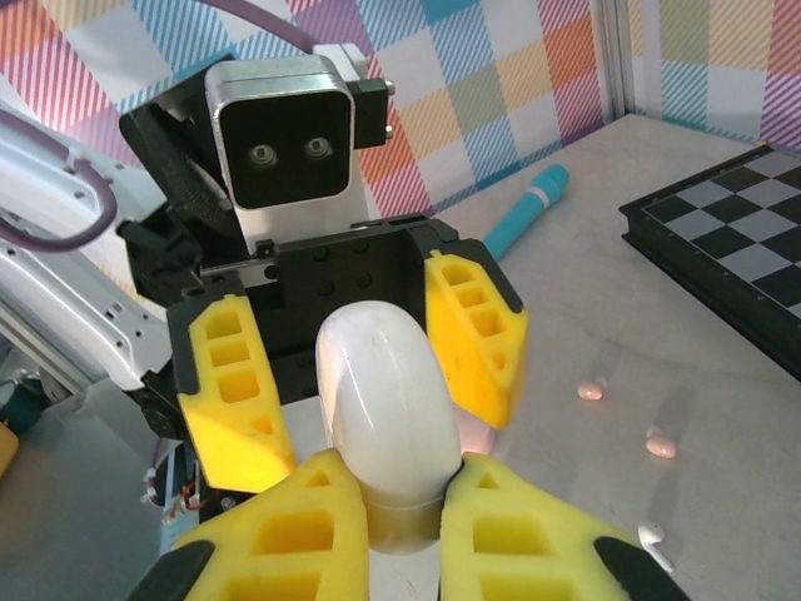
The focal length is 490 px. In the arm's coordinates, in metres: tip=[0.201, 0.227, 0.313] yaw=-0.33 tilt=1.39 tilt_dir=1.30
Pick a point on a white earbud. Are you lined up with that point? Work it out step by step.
White earbud: pixel (648, 531)
Where the gripper would land if lowered vertically: (402, 487)
Gap right in the image ≈ 0.084 m
Gap up in the image ≈ 0.122 m (measured parallel to the ground, though from here the point appears below the landing spot)
Image right, in the arm's axes = (cos(yaw), sin(yaw)) = (cos(-0.33), sin(-0.33)) = (0.946, -0.324)
Image up, in the arm's axes = (-sin(yaw), cos(yaw)) = (0.324, 0.946)
Move = gap right · image right + gap up · image up = 0.084 · (0.946, -0.324) + 0.122 · (0.324, 0.946) = (0.119, 0.088) m
Goal = tip + move = (0.201, 0.227) + (0.119, 0.088) = (0.320, 0.315) m
Length of the move = √(0.119² + 0.088²) = 0.148 m
Lined up (within 0.02 m)? 0.148 ≥ 0.02, so no
